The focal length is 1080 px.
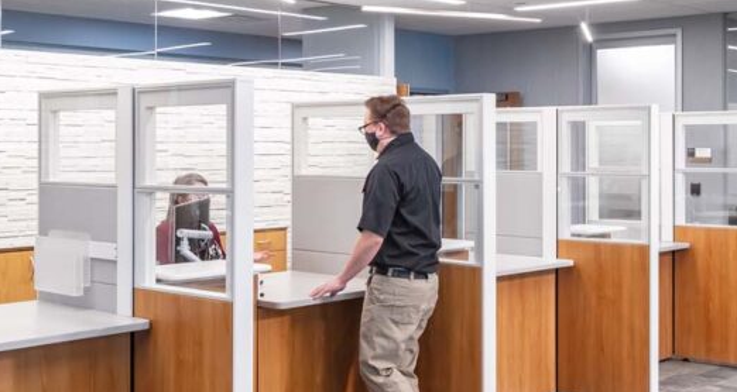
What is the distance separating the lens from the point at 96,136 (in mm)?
6240

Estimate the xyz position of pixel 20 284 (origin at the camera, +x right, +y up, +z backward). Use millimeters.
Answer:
(-1880, -480, -5910)

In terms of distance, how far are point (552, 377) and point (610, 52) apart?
469cm

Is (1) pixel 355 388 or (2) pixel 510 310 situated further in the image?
(2) pixel 510 310

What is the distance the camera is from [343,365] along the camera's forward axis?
410 centimetres

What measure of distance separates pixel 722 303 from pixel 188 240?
3.26 metres

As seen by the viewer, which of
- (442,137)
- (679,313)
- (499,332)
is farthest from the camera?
(442,137)

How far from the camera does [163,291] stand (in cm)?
329

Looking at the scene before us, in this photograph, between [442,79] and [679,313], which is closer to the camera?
[679,313]

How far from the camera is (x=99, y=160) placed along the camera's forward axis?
20.5 ft

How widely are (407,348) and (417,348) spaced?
7cm

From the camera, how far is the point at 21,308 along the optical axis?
360 cm

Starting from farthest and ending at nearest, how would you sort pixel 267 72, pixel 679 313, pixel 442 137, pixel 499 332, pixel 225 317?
1. pixel 442 137
2. pixel 267 72
3. pixel 679 313
4. pixel 499 332
5. pixel 225 317

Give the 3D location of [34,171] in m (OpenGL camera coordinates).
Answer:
(-1.82, 0.13, -5.99)

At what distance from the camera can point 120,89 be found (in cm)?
340

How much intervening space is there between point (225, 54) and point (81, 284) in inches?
150

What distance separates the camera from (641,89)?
899cm

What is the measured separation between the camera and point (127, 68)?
21.2 feet

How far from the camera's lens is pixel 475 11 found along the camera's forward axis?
8589 millimetres

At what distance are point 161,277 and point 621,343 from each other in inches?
96.4

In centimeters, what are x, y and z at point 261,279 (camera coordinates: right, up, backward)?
(-42, -34, -429)

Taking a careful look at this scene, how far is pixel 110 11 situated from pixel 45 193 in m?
3.25

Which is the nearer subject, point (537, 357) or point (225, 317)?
point (225, 317)
